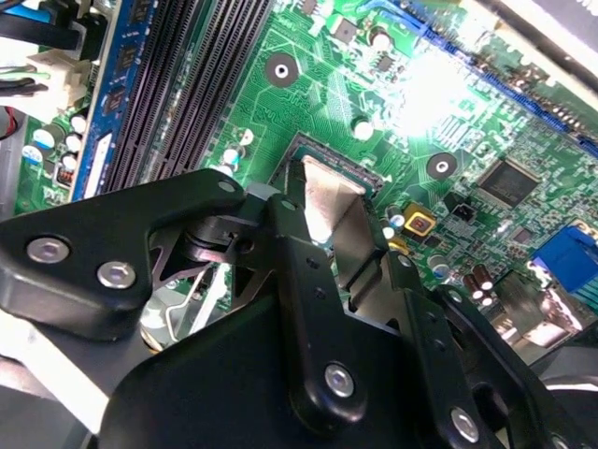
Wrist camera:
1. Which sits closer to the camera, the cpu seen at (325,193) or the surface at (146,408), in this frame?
surface at (146,408)
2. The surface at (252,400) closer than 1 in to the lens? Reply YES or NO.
NO
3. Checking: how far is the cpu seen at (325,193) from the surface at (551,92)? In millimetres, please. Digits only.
88
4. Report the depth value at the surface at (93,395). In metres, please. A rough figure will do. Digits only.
0.06
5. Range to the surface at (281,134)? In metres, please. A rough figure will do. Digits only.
0.15
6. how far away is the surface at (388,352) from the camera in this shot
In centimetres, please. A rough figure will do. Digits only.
9
